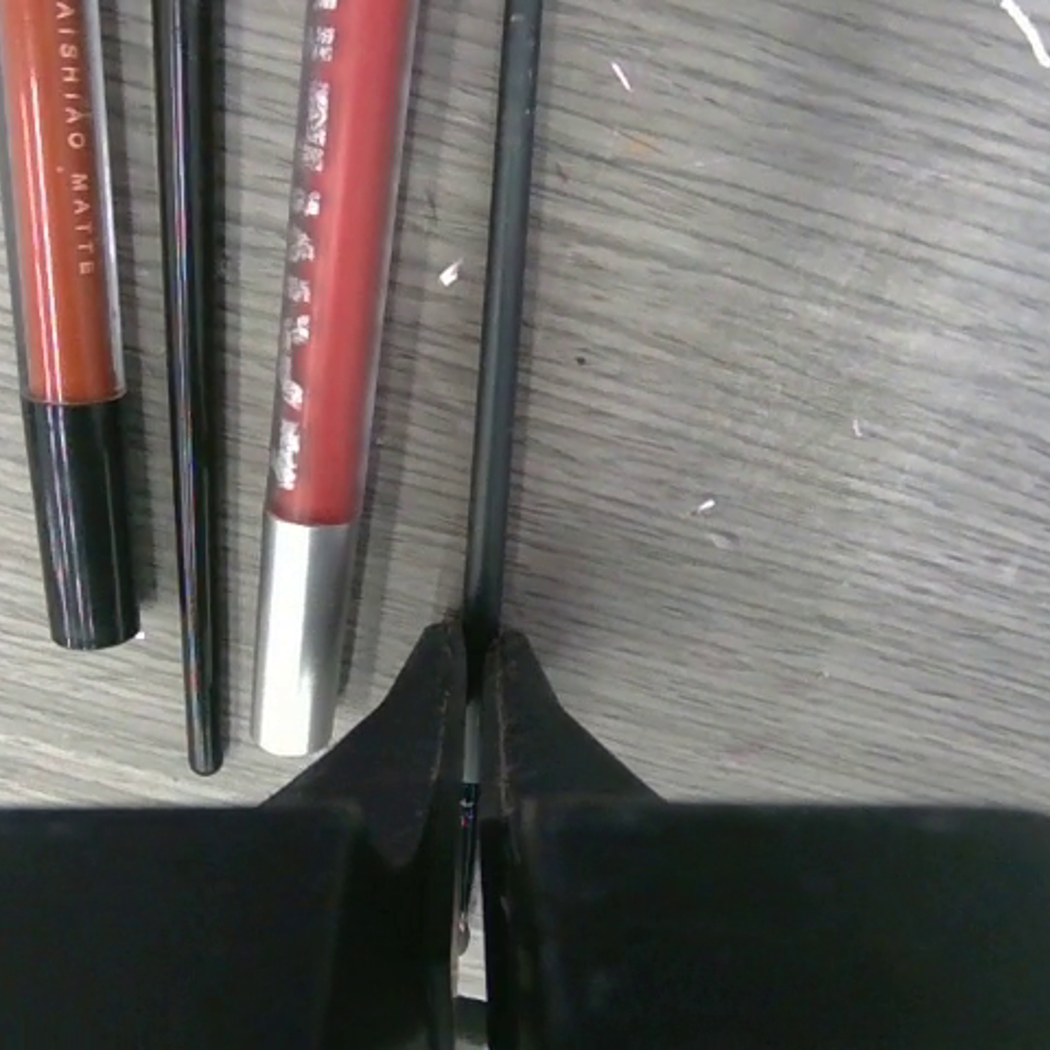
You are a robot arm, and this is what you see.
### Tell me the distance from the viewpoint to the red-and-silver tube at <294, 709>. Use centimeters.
15.0

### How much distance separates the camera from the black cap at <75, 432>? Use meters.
0.133

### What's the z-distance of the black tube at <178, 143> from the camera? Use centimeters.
12.3

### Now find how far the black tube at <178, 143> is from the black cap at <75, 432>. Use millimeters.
42

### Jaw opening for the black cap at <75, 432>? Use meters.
0.012

